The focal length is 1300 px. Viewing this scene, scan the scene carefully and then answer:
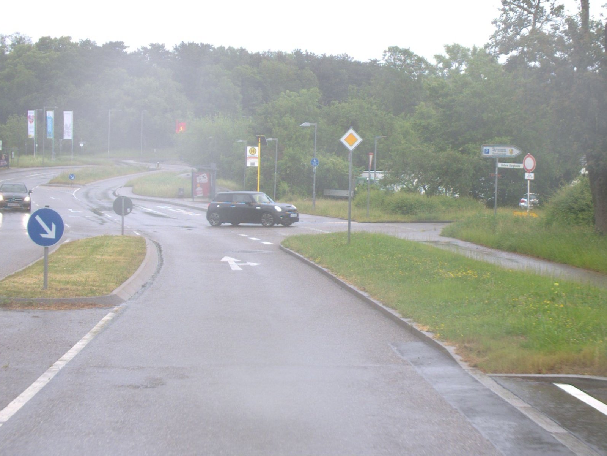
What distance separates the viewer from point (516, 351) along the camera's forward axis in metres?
12.3

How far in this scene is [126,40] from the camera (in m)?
19.6

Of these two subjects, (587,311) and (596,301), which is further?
(596,301)

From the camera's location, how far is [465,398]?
10.5 metres

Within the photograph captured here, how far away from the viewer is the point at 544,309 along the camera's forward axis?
1532cm

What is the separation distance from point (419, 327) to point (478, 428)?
20.2ft

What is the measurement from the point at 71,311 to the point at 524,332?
7.68m

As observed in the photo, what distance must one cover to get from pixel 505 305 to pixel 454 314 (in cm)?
81

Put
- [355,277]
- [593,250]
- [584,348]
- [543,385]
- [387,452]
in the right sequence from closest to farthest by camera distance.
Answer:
[387,452], [543,385], [584,348], [355,277], [593,250]

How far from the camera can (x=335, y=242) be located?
34334 mm

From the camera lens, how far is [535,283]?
1858 cm

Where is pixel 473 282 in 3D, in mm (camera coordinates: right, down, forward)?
(2595, 829, 19814)

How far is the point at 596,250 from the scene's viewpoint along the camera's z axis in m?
26.5

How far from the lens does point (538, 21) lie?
32885mm

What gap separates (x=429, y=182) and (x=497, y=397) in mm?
49888

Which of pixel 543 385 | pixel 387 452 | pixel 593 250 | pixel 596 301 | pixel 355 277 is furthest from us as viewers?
pixel 593 250

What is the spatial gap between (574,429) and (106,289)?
1277 cm

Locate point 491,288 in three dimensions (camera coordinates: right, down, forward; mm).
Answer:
(2747, 872, 19022)

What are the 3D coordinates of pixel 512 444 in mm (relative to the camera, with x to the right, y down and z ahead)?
(1334, 1370, 8305)

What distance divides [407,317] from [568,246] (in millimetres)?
12786

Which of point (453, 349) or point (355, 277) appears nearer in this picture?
point (453, 349)

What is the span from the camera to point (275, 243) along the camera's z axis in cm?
3956
